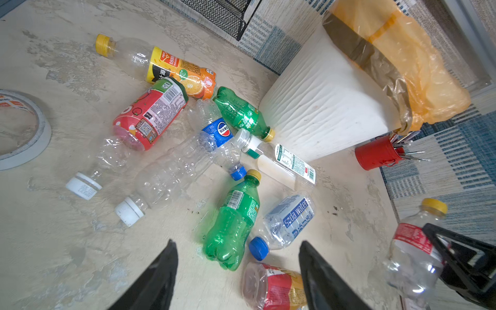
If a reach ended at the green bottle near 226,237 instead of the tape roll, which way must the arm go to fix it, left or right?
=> left
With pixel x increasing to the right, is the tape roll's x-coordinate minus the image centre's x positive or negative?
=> negative
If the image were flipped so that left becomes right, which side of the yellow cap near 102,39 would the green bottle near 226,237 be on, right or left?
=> left
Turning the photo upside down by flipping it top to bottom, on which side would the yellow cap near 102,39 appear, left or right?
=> left
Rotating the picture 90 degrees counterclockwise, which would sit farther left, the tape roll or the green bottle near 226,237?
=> the tape roll
